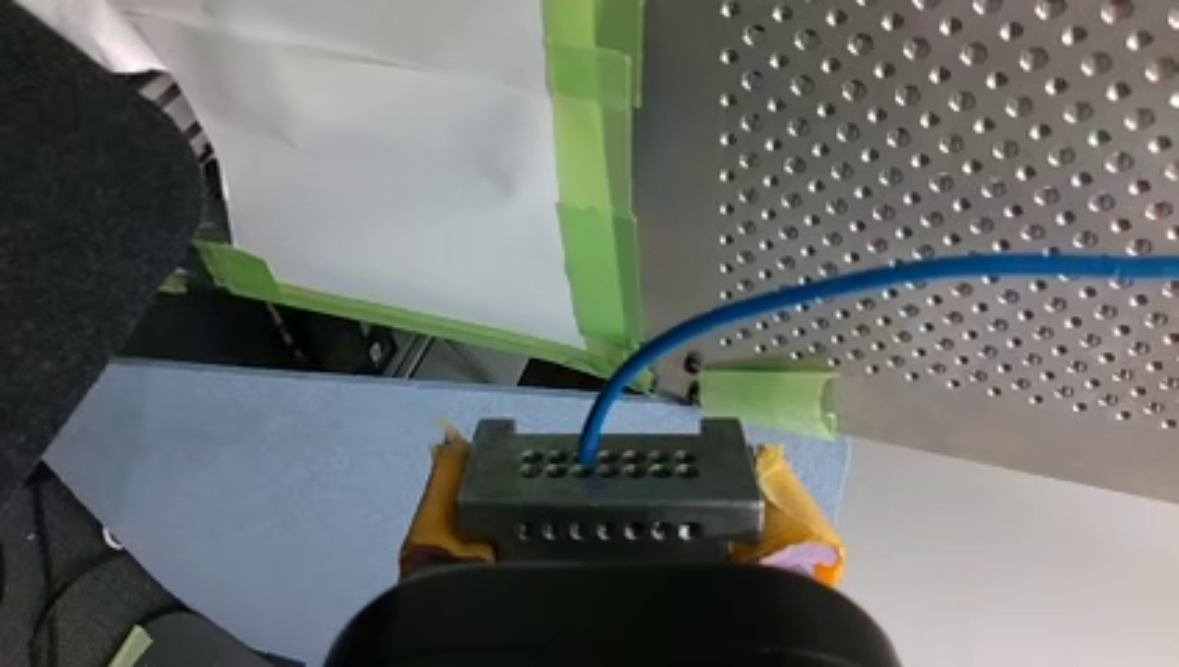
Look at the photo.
Along its longest axis, how long is the green tape near (771,396)? Use a full sentence.
Answer: Physically, the green tape near (771,396) is about 7.4cm in length.
what depth is the green tape near (771,396) at
Use a full sentence.
Answer: From where the picture was taken, the green tape near (771,396) is about 48.1cm away.
